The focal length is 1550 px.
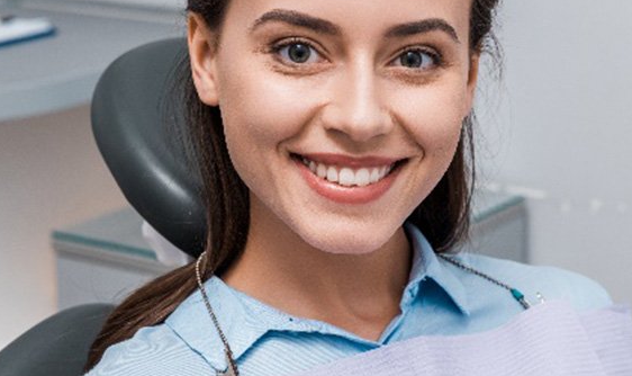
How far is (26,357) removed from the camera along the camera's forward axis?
1155 mm

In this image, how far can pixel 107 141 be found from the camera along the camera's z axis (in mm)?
1267

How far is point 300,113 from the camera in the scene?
3.20 ft

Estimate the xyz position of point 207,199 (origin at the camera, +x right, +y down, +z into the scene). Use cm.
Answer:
(-8, 1, 114)

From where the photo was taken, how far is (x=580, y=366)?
1117mm

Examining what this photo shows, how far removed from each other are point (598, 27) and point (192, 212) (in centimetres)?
76

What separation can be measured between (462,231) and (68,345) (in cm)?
32

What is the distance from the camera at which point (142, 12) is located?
229cm

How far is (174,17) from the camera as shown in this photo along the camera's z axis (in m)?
2.23

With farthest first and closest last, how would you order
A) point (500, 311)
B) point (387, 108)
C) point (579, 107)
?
1. point (579, 107)
2. point (500, 311)
3. point (387, 108)

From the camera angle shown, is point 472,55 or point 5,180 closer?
point 472,55

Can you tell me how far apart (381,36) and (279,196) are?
12cm

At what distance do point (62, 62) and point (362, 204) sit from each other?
113cm

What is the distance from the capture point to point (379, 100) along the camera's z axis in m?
0.98

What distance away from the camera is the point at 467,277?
1.21 metres

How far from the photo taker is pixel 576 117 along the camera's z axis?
187 centimetres

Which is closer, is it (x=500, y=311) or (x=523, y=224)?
(x=500, y=311)

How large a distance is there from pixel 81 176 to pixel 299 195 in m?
1.26

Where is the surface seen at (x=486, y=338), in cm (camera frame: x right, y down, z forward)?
(12, 11, 111)

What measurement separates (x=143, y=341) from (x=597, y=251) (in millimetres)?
938

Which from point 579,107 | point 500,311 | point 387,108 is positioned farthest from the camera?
point 579,107

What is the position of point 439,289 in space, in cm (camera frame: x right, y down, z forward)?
(9, 8, 116)

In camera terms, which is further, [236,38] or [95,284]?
[95,284]
